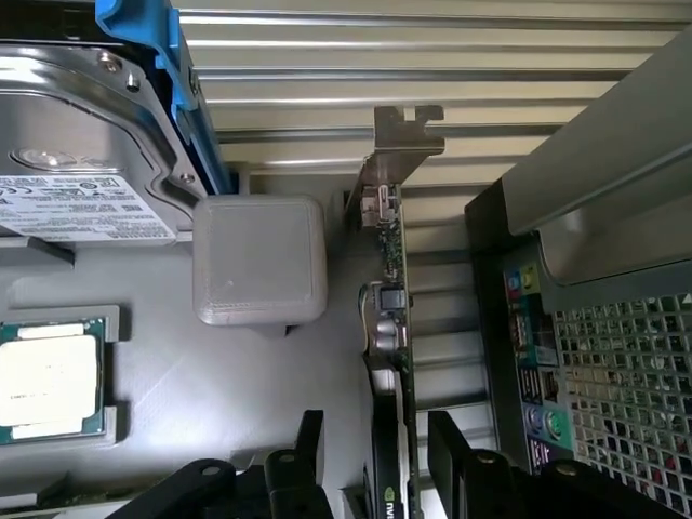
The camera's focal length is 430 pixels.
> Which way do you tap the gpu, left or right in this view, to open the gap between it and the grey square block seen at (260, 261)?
Right
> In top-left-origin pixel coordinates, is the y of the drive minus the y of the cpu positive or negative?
Negative
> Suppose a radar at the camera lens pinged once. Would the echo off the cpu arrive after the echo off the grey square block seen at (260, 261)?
Yes
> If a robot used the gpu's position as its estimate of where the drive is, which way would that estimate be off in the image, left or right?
Right
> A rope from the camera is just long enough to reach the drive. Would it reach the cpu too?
No
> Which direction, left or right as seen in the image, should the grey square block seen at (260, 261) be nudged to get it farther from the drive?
Right
